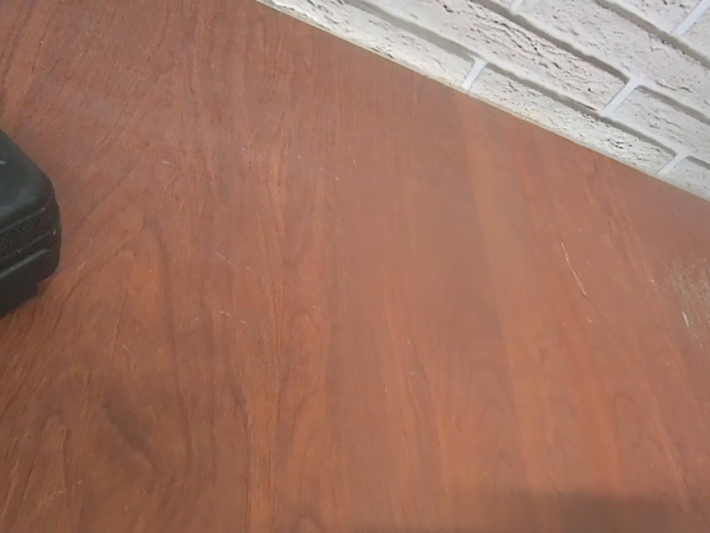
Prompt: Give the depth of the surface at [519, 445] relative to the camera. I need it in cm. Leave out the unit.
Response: 32.3

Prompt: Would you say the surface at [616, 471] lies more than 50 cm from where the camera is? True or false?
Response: false

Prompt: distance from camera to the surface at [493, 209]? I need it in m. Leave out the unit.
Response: 0.448

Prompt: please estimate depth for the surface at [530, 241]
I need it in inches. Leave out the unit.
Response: 17.5

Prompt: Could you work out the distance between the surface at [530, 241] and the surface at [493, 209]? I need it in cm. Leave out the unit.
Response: 4.2

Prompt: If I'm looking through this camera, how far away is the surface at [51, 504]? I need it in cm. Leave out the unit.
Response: 20.7

